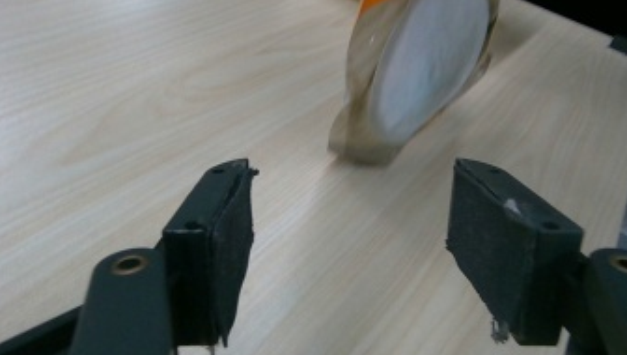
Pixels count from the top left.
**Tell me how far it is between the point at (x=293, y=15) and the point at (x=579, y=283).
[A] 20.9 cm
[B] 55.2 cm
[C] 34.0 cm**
[C]

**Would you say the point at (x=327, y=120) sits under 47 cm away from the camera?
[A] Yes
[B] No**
[A]

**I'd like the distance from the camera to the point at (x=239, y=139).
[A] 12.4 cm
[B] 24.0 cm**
[B]

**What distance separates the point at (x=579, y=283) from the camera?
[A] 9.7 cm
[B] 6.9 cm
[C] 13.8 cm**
[B]

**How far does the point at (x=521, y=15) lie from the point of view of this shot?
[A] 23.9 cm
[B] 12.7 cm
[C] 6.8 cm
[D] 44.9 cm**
[D]

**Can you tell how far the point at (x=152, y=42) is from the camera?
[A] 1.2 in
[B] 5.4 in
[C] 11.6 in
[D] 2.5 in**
[C]

